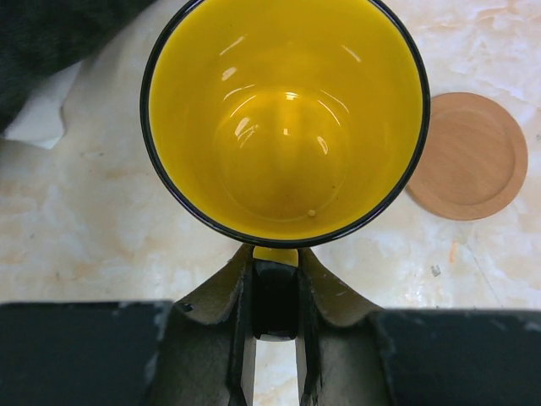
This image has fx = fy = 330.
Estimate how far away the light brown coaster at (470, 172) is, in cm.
23.2
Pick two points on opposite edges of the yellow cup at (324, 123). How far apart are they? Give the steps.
Physical span ~ 8.8 cm
Opposite edges: (142, 123), (427, 123)
Span in pixels = 427 - 142 = 285 px
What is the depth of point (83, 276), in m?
0.231
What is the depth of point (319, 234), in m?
0.099
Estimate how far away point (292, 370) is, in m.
0.220
